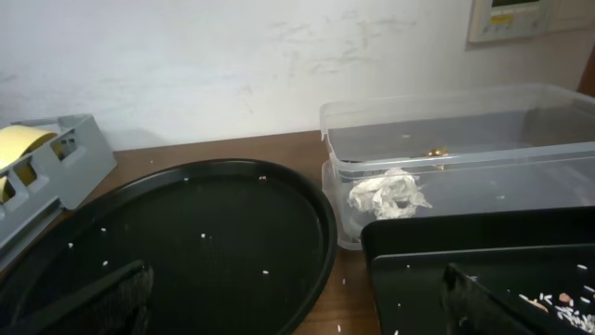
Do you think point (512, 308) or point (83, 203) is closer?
point (512, 308)

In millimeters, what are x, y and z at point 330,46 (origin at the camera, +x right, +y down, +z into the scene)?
(64, -219, 546)

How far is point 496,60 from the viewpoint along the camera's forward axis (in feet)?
1.805

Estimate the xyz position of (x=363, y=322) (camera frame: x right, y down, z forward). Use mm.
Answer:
(59, 132, 255)

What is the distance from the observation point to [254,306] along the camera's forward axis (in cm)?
27.7

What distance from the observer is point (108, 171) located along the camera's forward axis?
1.808ft

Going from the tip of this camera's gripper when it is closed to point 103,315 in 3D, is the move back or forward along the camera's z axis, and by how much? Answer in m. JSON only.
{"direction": "back", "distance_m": 0.023}

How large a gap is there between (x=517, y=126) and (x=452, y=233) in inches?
10.87

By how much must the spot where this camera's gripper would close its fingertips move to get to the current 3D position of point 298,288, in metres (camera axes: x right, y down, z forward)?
(0.004, 0.081, 0.193)

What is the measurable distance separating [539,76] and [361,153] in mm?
397

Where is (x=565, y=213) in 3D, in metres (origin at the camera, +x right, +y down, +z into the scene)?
(0.260, 0.045, 0.287)

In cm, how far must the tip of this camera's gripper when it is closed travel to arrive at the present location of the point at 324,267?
20.4

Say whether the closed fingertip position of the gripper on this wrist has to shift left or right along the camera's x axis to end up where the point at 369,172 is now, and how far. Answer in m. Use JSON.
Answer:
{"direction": "right", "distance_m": 0.069}

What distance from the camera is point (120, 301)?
3.08 inches

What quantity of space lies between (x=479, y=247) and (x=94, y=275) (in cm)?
41.3

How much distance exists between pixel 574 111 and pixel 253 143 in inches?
19.10

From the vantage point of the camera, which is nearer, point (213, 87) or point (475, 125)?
point (475, 125)

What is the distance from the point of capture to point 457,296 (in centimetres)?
8.5

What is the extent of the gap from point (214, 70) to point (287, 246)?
1.266 ft

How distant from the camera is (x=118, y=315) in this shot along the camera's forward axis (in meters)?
0.078

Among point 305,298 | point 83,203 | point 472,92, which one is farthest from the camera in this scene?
point 83,203

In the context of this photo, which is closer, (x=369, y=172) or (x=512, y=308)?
(x=512, y=308)

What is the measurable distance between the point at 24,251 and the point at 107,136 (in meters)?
0.334

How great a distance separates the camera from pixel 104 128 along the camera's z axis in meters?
0.624

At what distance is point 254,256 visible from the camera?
0.330 m

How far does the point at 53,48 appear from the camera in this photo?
1.799 feet

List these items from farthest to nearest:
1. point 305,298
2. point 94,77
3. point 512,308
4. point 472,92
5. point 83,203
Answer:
1. point 94,77
2. point 83,203
3. point 472,92
4. point 305,298
5. point 512,308
